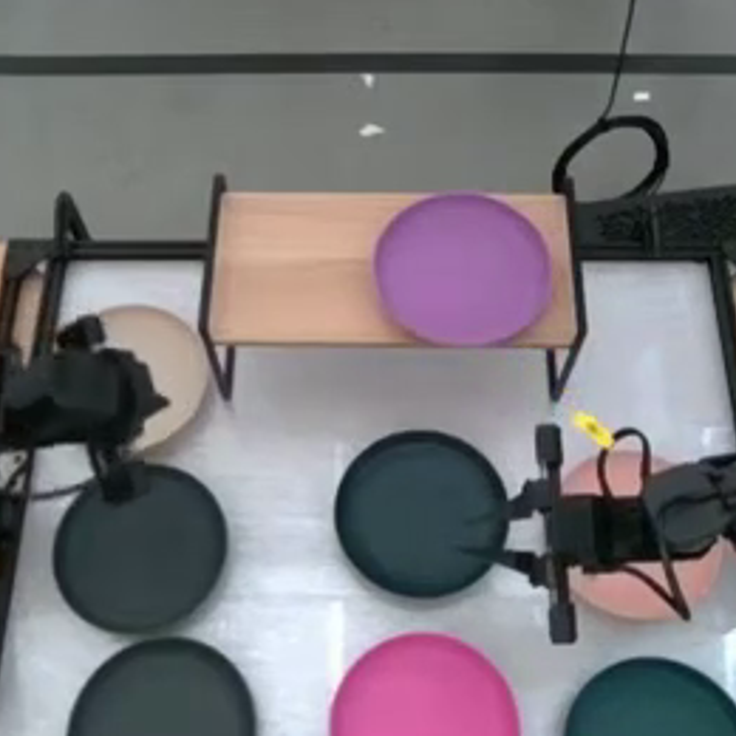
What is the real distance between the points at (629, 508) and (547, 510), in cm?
6.8
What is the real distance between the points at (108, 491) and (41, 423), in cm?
13.2
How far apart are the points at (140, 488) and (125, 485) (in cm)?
1.3
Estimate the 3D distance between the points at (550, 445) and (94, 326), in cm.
44.4
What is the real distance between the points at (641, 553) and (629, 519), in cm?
2.9
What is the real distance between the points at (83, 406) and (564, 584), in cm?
41.9
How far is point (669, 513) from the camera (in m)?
0.654
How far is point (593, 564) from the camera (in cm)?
67.5
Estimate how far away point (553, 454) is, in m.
0.747
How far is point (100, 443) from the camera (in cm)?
86.6
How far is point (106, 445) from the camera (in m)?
0.862
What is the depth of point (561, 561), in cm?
74.7
